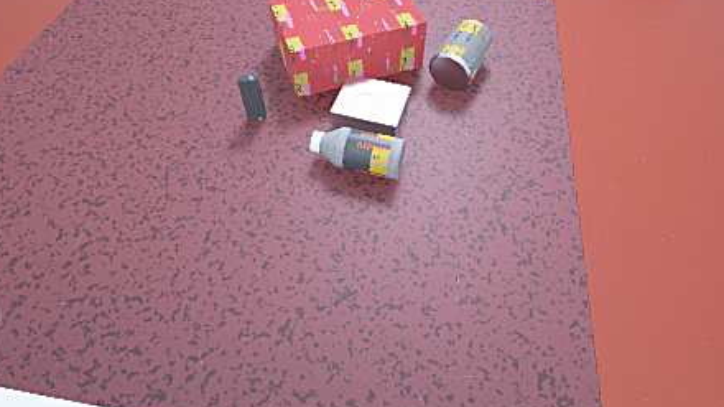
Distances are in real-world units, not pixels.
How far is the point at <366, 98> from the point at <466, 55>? 0.174 m.
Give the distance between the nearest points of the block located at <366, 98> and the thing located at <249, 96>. 0.106 m.
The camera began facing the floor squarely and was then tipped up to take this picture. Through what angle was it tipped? 34 deg.
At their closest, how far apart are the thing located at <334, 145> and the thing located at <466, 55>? 0.165 m.
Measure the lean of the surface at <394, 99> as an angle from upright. 89 deg.
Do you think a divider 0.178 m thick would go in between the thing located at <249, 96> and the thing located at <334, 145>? Nope.
